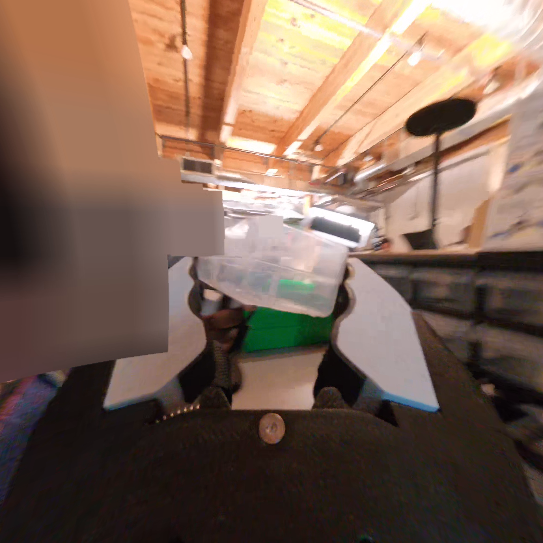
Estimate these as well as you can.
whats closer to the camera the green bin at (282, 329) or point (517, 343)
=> Point (517, 343).
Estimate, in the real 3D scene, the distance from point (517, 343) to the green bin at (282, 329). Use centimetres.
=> Roughly 38.4 centimetres.
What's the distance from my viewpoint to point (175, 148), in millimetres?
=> Roughly 4875 millimetres.
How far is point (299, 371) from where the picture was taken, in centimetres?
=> Roughly 41.9 centimetres.
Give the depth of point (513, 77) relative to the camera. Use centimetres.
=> Roughly 280.9 centimetres.
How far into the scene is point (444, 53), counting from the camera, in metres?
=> Roughly 2.701 metres.
